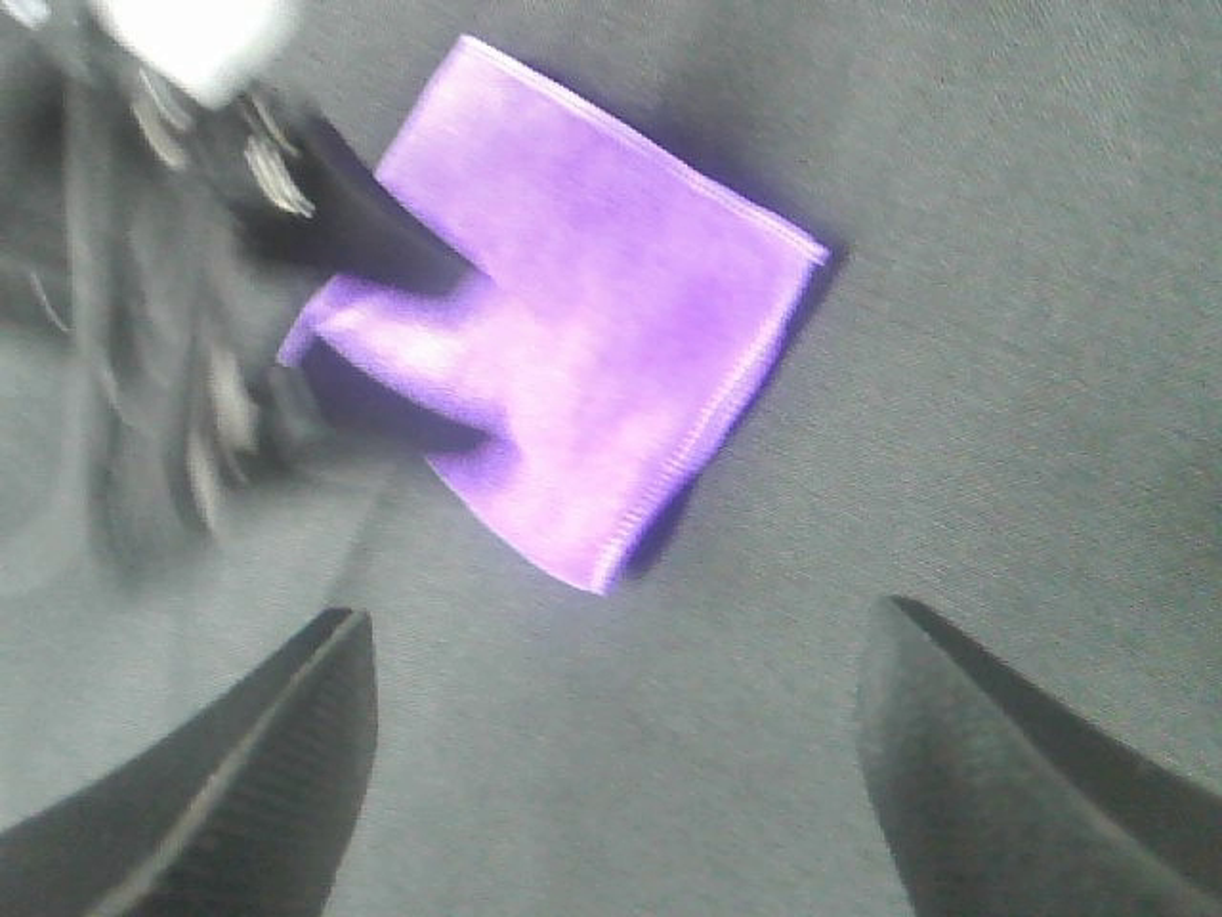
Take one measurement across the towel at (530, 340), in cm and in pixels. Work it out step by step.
Actual span ≈ 15.6 cm
Endpoints: (446, 481), (649, 142)
Span in the image = √((649 − 446)² + (481 − 142)²) = 395 px
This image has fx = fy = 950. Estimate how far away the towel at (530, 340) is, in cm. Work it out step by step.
Depth = focal length × actual span / span in the image = 950 × 15.6 / 395 = 37.5 cm
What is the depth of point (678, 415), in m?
0.35
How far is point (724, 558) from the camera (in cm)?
35.4
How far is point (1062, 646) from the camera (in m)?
0.32
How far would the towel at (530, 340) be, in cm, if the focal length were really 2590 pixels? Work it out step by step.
Depth = focal length × actual span / span in the image = 2590 × 15.6 / 395 = 102.3 cm
